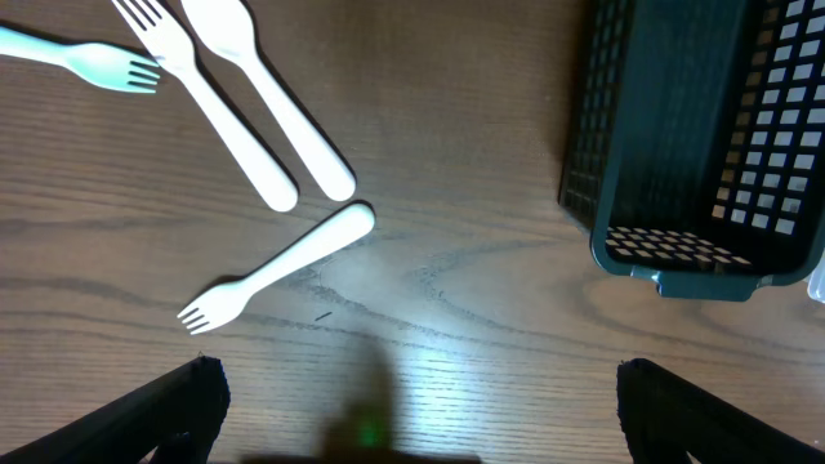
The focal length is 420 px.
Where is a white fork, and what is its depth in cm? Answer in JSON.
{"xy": [219, 304], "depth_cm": 29.6}
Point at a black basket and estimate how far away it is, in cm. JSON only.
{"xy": [694, 179], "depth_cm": 29.5}
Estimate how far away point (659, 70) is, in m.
0.277
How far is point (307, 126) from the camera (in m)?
0.274
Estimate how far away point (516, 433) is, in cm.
34.0
